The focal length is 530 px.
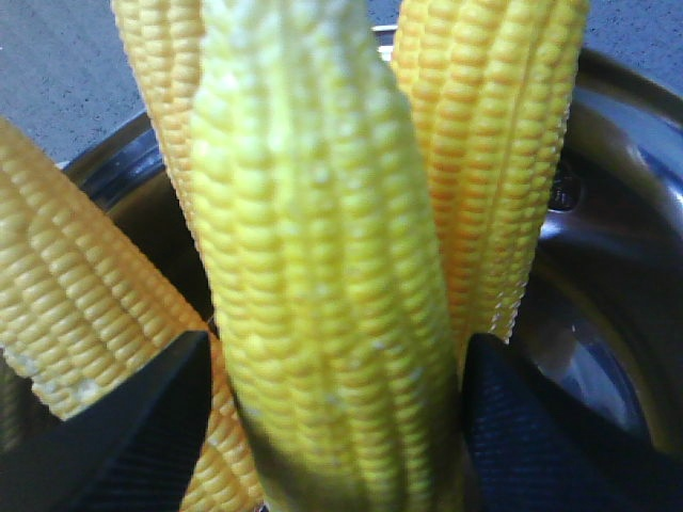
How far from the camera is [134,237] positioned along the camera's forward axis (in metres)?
0.202

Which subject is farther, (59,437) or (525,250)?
(525,250)

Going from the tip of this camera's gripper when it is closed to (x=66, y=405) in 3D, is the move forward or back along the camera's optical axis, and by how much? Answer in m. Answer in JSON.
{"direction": "forward", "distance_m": 0.031}

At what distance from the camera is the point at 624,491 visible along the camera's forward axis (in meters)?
0.063

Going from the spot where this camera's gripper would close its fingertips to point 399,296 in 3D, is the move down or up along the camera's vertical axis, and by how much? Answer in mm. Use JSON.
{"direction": "up", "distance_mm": 20}

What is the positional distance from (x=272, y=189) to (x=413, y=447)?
0.192ft

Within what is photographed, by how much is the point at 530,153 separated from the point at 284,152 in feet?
0.201

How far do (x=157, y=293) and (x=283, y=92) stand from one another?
0.100m

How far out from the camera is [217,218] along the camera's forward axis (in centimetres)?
8.6

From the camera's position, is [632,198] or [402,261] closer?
[402,261]

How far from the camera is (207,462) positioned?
0.332ft

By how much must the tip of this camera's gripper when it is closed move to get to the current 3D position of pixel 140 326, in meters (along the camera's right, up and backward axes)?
(-0.057, 0.005, -0.032)

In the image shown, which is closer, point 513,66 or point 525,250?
point 513,66

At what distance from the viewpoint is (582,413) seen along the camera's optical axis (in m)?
0.085

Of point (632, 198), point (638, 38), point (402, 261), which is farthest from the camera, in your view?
point (638, 38)

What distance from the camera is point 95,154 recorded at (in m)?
0.195

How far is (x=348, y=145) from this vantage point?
0.081m

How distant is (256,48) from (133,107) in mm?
429

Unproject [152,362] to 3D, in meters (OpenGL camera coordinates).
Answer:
(-0.034, -0.022, -0.098)

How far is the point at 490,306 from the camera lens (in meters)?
0.134

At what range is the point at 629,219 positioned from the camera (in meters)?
0.154

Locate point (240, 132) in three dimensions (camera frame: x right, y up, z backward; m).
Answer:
(-0.015, 0.016, -0.078)

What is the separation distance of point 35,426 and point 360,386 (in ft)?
0.446

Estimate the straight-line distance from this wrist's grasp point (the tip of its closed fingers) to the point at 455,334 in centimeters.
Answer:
3.5

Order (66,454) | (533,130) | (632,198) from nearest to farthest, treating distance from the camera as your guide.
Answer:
1. (66,454)
2. (533,130)
3. (632,198)

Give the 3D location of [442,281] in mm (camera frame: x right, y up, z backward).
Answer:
(18, -8, -97)

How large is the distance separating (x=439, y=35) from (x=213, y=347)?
0.256 feet
